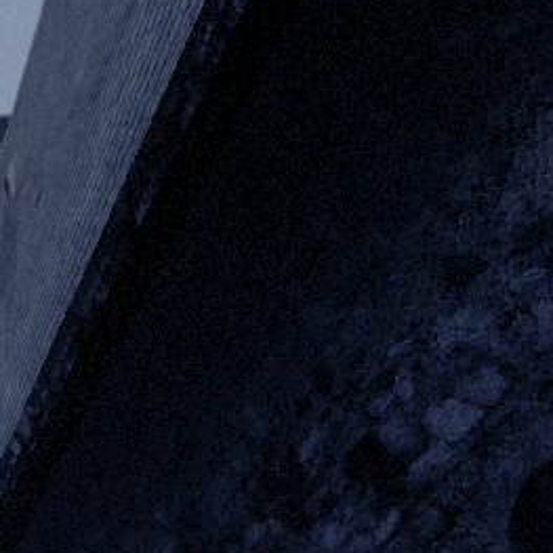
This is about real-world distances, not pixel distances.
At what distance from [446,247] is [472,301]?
226 mm

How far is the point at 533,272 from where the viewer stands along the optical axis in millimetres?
2437

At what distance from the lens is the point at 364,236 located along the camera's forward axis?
276 cm

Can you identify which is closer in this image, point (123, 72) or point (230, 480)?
point (230, 480)

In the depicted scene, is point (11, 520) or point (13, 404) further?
point (13, 404)

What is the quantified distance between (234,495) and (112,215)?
1.66 metres

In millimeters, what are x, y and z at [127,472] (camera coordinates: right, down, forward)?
(-904, 1169, 3976)

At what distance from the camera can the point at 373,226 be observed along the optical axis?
2733mm

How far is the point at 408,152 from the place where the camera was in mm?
2583

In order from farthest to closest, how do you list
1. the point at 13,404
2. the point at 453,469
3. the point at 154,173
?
the point at 13,404 > the point at 453,469 > the point at 154,173

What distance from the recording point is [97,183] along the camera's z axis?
4154mm

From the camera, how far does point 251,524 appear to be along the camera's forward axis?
3.50 m

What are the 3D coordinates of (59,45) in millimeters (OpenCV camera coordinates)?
(-2349, -2489, 7098)

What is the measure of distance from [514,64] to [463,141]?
0.99 feet

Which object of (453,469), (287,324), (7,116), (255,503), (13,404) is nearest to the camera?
(453,469)

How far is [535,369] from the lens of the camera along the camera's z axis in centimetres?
251

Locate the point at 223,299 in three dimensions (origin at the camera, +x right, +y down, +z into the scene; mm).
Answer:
(-265, 112, 3256)

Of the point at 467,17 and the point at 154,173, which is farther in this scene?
the point at 154,173

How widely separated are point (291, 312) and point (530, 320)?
3.35 ft

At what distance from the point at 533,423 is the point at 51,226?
3994mm

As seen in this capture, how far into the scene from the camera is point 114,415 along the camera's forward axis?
392cm

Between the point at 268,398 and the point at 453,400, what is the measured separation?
0.91m

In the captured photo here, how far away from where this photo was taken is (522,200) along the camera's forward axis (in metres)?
2.40
